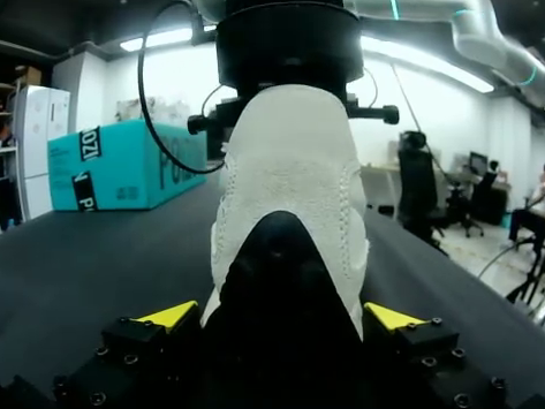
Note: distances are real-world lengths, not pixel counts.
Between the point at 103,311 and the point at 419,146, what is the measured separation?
2.119 meters

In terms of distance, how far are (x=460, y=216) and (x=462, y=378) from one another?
3324 millimetres

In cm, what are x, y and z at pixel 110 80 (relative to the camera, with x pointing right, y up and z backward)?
(-259.4, 202.8, -287.3)

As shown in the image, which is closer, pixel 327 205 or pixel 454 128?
pixel 327 205

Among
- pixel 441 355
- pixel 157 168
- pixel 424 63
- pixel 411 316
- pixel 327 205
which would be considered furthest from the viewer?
pixel 424 63

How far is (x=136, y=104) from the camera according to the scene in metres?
2.982

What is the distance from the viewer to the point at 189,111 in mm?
2888

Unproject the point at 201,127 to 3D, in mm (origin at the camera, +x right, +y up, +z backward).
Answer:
(-51, 55, -163)

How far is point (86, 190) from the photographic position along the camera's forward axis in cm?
37.1

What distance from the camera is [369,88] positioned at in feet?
9.752

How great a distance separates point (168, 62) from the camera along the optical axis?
2.877m

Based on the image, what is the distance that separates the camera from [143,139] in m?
0.356

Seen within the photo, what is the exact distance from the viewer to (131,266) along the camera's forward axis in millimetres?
188

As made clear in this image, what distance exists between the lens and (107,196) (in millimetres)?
375

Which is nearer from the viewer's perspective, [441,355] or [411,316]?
[441,355]

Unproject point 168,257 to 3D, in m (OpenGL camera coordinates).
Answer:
(-0.099, -0.049, -0.214)

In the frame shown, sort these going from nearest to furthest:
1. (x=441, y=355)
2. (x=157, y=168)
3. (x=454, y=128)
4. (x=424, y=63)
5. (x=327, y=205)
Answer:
1. (x=441, y=355)
2. (x=327, y=205)
3. (x=157, y=168)
4. (x=424, y=63)
5. (x=454, y=128)

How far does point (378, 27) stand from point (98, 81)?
13.421ft

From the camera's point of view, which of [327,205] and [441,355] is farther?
[327,205]

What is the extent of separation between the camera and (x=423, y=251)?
0.756 ft

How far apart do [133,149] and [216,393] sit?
0.394 m

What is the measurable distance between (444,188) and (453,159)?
70.0 centimetres

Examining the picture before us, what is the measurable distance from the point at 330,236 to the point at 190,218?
0.945ft
